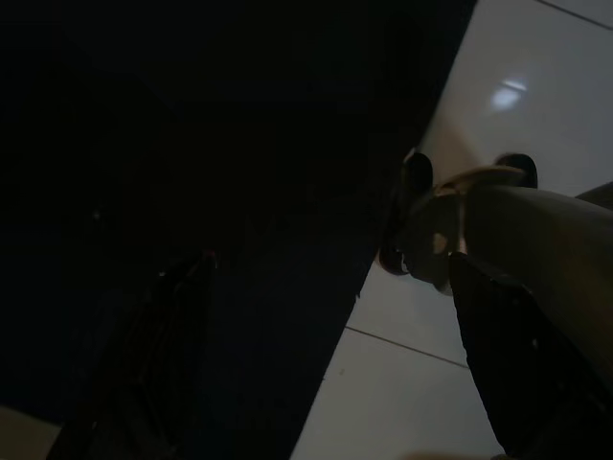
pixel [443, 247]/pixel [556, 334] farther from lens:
Pixel [443, 247]
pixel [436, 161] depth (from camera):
58.0 centimetres
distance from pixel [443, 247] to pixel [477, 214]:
4.2 centimetres
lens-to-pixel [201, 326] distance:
9.6 centimetres
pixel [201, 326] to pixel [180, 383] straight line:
1.9 centimetres
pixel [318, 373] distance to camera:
49.6 centimetres
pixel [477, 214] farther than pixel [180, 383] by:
17.0 centimetres
